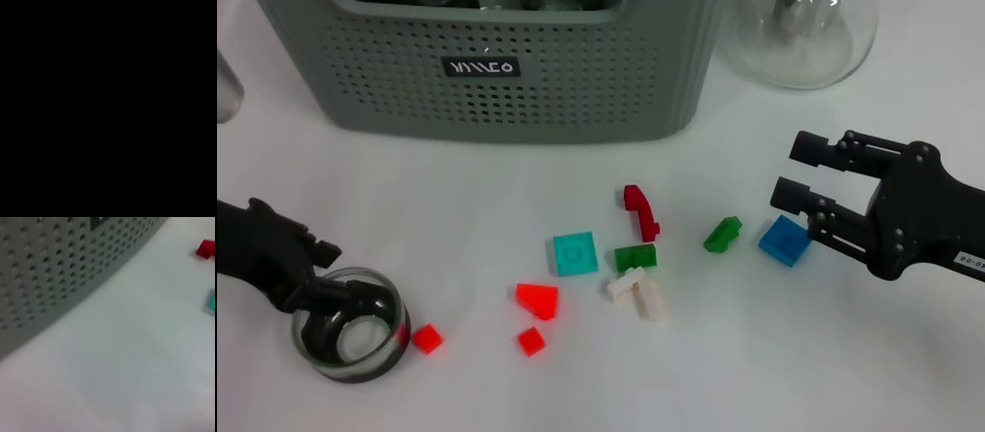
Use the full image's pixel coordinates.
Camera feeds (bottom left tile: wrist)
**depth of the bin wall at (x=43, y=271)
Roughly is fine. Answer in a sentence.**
Seen from the camera, the bin wall at (x=43, y=271) lies at a depth of 18 cm.

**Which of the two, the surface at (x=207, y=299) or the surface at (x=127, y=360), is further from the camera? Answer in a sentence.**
Given the surface at (x=207, y=299) and the surface at (x=127, y=360), the farther one from the lens is the surface at (x=207, y=299).

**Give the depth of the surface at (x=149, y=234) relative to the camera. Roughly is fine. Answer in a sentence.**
From the viewpoint of this photo, the surface at (x=149, y=234) is 29 cm away.

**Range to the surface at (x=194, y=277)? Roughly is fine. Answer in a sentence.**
The camera is separated from the surface at (x=194, y=277) by 30 cm.

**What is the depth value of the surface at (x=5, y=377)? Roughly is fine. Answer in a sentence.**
Seen from the camera, the surface at (x=5, y=377) lies at a depth of 23 cm.

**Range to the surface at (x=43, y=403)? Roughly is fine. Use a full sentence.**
The distance from the camera to the surface at (x=43, y=403) comes out to 22 cm.

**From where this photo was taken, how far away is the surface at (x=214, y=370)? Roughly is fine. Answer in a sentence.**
From where the picture was taken, the surface at (x=214, y=370) is about 25 cm away.

